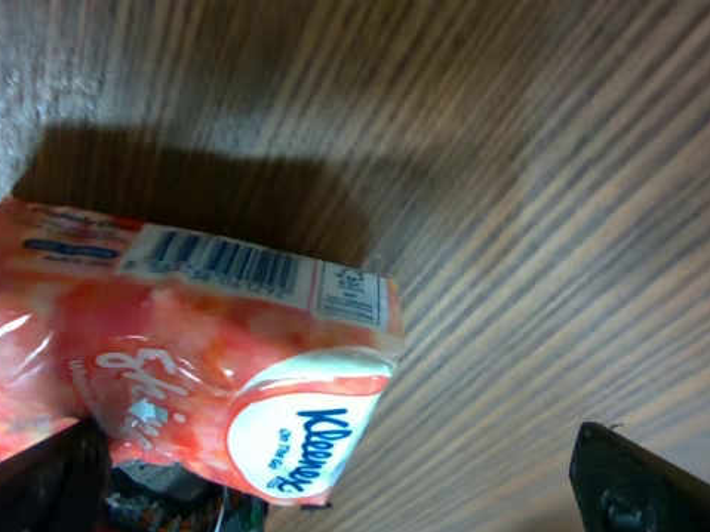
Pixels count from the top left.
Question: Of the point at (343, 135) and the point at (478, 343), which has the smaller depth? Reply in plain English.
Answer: The point at (343, 135), by the look of it.

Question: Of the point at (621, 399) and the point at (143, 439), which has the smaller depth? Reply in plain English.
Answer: The point at (143, 439), by the look of it.

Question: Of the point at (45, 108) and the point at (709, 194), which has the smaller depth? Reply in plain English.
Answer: The point at (45, 108), by the look of it.

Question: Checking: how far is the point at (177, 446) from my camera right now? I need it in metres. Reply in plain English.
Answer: About 0.091 m.

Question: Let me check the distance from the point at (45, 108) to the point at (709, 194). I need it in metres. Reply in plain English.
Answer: approx 0.126 m

